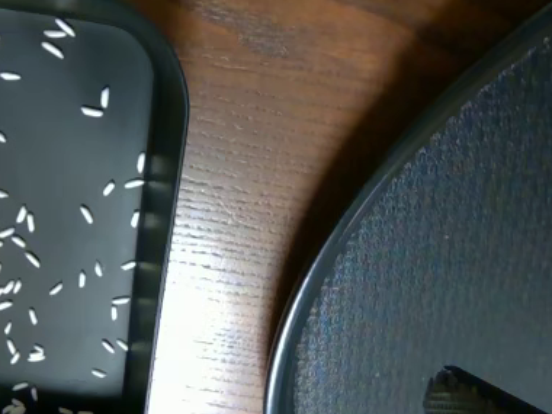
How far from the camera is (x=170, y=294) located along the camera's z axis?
18.0 cm

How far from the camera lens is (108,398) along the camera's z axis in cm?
19.2

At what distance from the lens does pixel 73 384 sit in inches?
7.31

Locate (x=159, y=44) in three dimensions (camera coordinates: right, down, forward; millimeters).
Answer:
(-35, -48, 138)

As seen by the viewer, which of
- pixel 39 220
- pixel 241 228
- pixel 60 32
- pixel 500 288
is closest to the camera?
pixel 60 32

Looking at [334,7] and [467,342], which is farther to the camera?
[467,342]

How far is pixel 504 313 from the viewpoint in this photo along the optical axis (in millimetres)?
210

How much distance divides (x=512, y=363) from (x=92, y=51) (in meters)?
0.216

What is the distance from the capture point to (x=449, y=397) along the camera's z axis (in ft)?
0.304

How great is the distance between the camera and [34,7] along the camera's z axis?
0.419ft

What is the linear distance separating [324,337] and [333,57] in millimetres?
110

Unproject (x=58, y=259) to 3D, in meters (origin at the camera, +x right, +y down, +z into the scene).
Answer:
(-0.079, 0.019, 0.161)

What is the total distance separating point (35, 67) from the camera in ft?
0.440

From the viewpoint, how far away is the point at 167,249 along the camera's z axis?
0.497 ft

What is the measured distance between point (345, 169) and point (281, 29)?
0.052 metres

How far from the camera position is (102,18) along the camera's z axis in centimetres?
13.3

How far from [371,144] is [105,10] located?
0.315ft

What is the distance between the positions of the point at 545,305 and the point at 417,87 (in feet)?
0.375

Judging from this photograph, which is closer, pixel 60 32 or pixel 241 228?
pixel 60 32

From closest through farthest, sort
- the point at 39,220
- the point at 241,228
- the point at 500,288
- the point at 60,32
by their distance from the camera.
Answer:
the point at 60,32 → the point at 39,220 → the point at 241,228 → the point at 500,288

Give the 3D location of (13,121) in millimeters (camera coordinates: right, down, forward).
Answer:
(-82, -27, 139)

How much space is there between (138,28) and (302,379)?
6.06 inches

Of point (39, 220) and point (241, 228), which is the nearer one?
point (39, 220)
